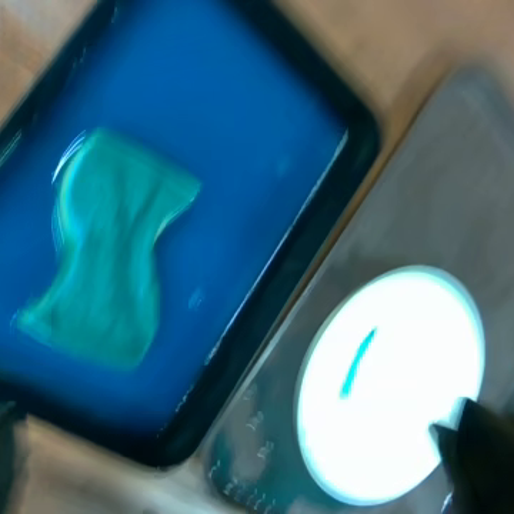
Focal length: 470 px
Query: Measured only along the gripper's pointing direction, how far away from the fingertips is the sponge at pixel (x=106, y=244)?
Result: ~16.0 cm.
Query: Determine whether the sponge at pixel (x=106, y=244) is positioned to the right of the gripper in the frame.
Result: No.
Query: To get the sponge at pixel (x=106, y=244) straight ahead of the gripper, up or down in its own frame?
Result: Down.
